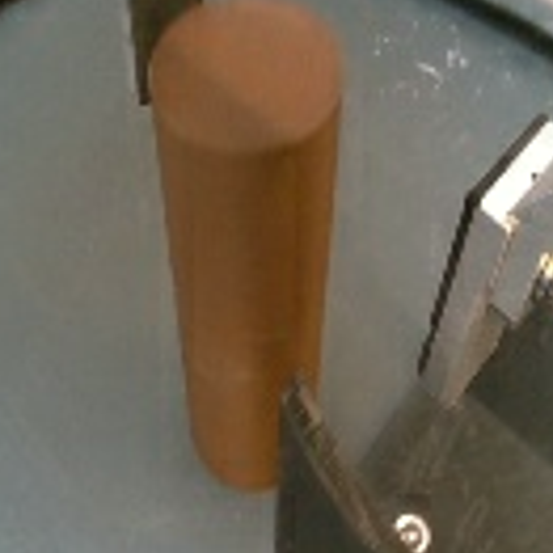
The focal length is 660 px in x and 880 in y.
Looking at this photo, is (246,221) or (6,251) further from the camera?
(6,251)

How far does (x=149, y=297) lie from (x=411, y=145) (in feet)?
0.393

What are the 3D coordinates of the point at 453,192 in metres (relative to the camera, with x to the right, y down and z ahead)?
(0.070, -0.025, 0.267)

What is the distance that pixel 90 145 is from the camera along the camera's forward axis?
278 mm

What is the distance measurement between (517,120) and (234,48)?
0.614 feet

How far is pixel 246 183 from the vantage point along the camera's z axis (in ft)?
0.420

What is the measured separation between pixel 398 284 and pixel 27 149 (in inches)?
6.25

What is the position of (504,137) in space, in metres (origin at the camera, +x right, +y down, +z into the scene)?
(0.096, -0.044, 0.284)

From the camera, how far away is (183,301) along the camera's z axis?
159 millimetres

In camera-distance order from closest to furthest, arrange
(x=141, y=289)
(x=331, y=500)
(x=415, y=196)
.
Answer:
1. (x=331, y=500)
2. (x=141, y=289)
3. (x=415, y=196)

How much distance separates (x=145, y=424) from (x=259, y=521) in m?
0.045

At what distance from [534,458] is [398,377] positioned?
4.6cm

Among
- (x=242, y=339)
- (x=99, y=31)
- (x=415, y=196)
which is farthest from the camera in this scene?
(x=99, y=31)

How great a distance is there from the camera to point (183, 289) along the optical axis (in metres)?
0.156

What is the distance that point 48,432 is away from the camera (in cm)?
20.8

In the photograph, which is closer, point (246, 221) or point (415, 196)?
point (246, 221)

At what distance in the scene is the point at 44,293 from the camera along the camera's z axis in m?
0.237

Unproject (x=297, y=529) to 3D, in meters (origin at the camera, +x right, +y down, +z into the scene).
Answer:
(0.005, 0.043, 0.149)

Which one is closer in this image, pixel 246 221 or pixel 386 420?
pixel 246 221

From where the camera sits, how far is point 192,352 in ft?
0.556

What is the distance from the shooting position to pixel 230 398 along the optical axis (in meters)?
0.171

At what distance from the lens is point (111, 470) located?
20.1cm
